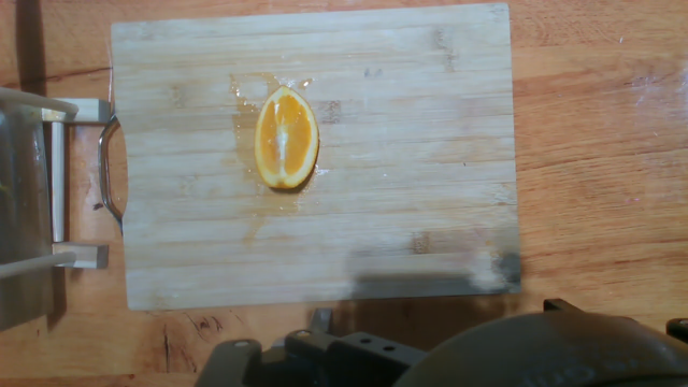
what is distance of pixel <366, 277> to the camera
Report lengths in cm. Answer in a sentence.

Pixel <366, 277> is at a depth of 41.5 centimetres.

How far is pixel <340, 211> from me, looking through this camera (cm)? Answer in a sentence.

The depth of pixel <340, 211> is 41.2 centimetres.

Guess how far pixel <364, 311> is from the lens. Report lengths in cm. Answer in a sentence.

The camera is separated from pixel <364, 311> by 42.4 centimetres.

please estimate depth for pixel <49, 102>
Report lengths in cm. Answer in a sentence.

The depth of pixel <49, 102> is 37.4 centimetres.

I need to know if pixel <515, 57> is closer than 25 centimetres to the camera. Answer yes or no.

No

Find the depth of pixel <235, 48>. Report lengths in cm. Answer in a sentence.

The estimated depth of pixel <235, 48> from the camera is 40.8 centimetres.

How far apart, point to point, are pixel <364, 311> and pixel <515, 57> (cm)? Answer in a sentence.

Measured point to point, pixel <364, 311> and pixel <515, 57> are 25.5 centimetres apart.

